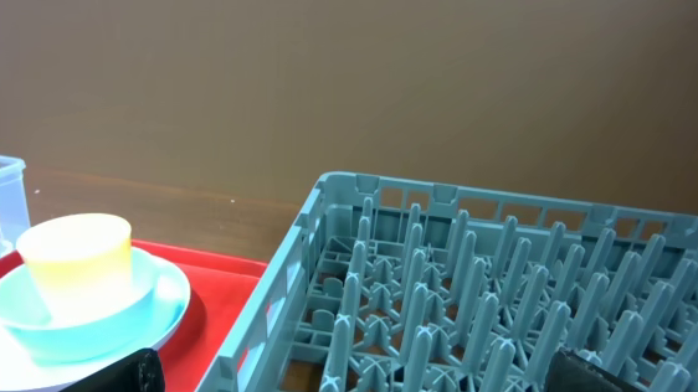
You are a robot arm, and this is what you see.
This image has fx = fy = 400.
Question: Is the small blue bowl seen at <87, 325> on the left or right of the gripper as seen in the photo? Use a full sentence.
Answer: Horizontally, the small blue bowl seen at <87, 325> is offset from the gripper to the left.

Question: Looking down the gripper's axis, how far ahead of the tips is the small blue bowl seen at <87, 325>? A rough figure will do. Use a full sentence.
Answer: The approach-axis offset between the TCP and the small blue bowl seen at <87, 325> is 6 in.

